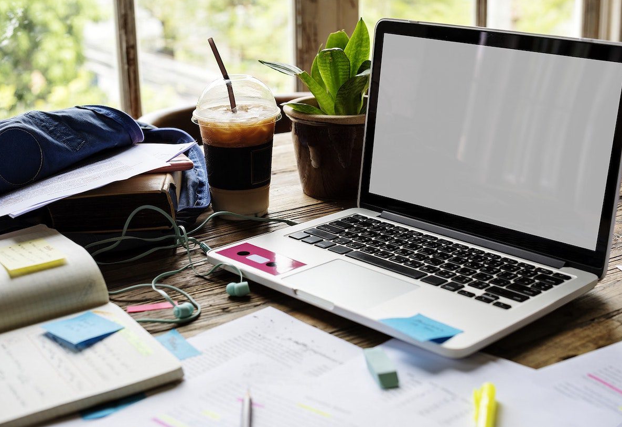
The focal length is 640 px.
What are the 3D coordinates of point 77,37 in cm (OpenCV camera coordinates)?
(-71, -53, 193)

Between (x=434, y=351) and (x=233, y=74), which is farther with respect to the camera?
(x=233, y=74)

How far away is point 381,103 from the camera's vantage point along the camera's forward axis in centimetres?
92

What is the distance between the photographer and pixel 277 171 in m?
1.27

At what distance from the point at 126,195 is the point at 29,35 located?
4.12 ft

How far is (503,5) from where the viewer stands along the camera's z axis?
2821mm

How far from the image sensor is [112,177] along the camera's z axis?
2.76ft

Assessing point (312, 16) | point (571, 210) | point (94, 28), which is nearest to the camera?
point (571, 210)

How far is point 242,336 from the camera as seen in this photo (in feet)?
2.13

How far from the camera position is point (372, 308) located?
66 centimetres

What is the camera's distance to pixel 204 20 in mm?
2205

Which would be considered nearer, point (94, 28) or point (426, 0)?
point (94, 28)

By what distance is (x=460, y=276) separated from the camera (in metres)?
0.72

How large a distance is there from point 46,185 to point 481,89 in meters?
0.59

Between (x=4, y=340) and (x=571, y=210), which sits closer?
(x=4, y=340)

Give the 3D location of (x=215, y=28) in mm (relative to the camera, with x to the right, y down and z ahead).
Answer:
(-336, -648, 2241)

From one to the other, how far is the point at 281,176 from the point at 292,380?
0.71 metres

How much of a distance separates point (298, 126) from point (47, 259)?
480 mm

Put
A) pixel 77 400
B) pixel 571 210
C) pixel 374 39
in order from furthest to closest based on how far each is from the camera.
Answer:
pixel 374 39
pixel 571 210
pixel 77 400

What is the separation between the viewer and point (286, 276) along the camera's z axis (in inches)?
29.2

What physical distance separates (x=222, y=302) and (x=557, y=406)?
1.22 feet

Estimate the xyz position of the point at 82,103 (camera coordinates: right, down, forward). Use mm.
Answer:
(-721, -346, 2014)

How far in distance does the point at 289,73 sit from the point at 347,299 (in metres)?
0.48
